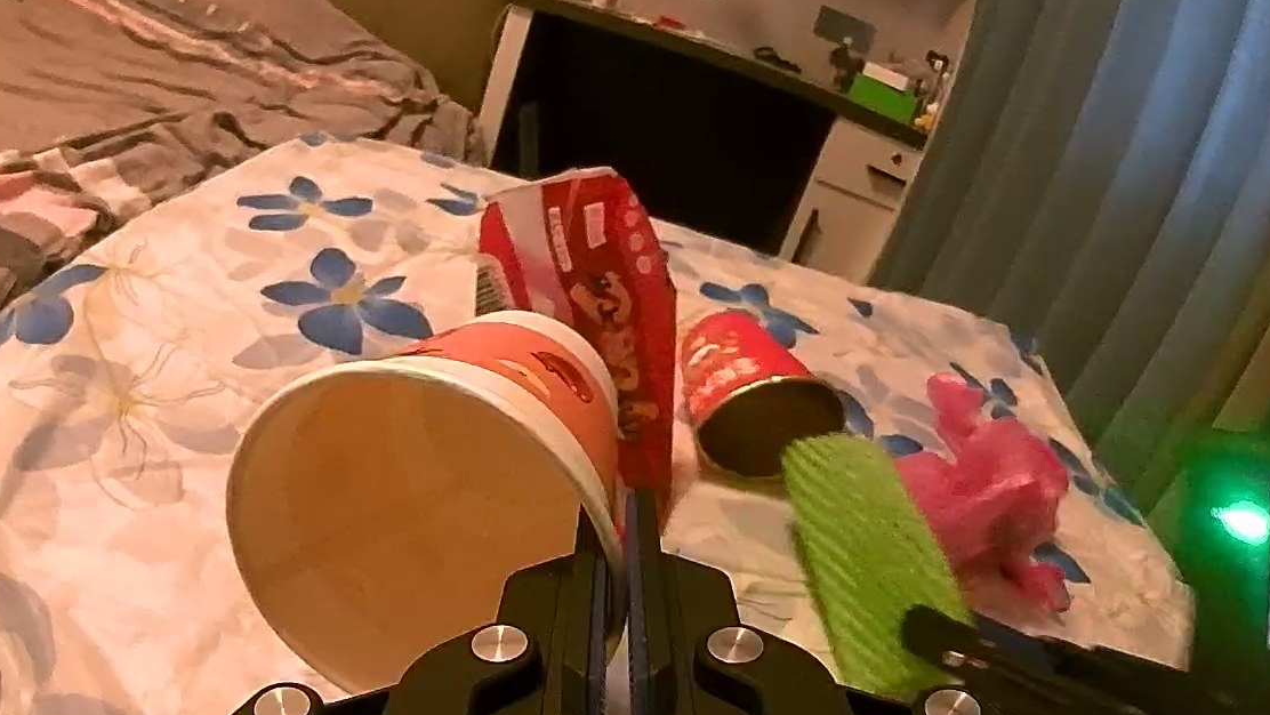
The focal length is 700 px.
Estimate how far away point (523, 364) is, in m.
0.123
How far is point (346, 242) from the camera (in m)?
0.442
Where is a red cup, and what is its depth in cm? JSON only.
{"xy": [750, 398], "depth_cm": 33.0}
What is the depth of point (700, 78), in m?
1.529
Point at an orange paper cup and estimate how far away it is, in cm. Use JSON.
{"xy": [388, 490], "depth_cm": 13.7}
